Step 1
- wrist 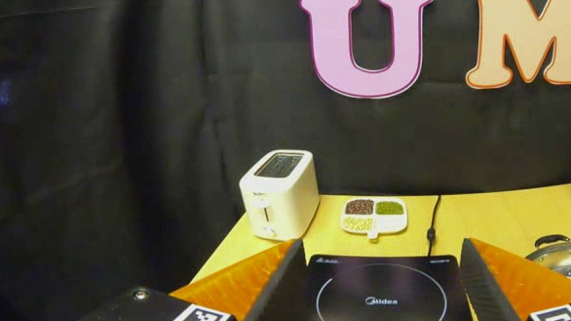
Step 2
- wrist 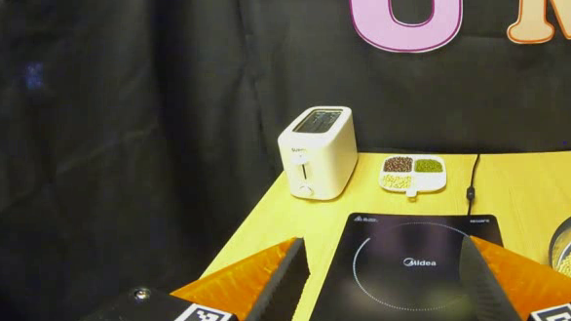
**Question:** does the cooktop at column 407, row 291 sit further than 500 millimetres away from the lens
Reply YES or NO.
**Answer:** NO

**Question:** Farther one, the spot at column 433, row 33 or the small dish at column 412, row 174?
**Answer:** the small dish at column 412, row 174

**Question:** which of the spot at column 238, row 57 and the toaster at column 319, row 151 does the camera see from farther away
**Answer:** the spot at column 238, row 57

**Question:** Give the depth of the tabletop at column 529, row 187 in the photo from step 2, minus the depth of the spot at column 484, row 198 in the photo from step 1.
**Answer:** -157 millimetres

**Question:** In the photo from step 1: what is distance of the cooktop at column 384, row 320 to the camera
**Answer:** 388 millimetres

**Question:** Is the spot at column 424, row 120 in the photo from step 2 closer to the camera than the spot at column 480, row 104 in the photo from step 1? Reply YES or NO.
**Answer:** NO

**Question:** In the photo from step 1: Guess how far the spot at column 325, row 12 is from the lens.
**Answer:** 627 millimetres

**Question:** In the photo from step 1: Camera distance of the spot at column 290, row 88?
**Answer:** 740 millimetres

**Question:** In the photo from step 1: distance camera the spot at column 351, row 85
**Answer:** 678 millimetres

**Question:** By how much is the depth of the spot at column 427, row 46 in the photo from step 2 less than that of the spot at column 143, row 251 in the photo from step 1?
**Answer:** 111 millimetres

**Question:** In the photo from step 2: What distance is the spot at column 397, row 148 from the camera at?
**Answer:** 773 millimetres

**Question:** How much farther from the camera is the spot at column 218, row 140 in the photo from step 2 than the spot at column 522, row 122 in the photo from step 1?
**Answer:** 235 millimetres

